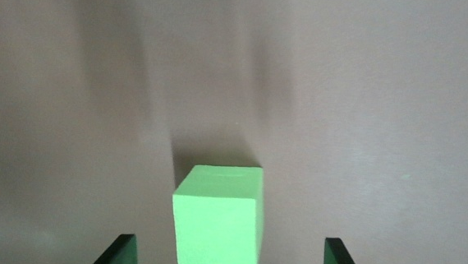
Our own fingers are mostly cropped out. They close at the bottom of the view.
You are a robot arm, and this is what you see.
In the tool frame, the green block at [217, 218] is offset from the fingertips by 1.2 cm to the left, 0.1 cm up and 4.8 cm forward.
